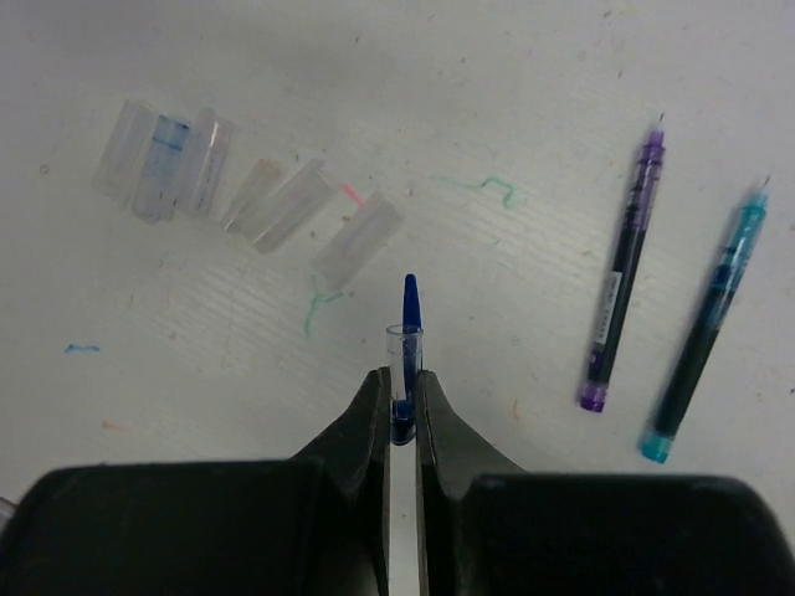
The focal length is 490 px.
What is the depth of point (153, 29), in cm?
20.4
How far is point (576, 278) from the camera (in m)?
0.204
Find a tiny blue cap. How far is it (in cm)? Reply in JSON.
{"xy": [655, 446], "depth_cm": 20.4}
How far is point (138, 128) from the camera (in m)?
0.208
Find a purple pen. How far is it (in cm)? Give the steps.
Location: (650, 164)
Edges: (589, 410), (661, 116)
Size in pixels = √((661 − 589)² + (410 − 116)²) = 303 px
Actual size ≈ 12.4 cm
Distance = focal length × actual size ÷ size in pixels = 490 × 12.4 ÷ 303 = 20.1 cm
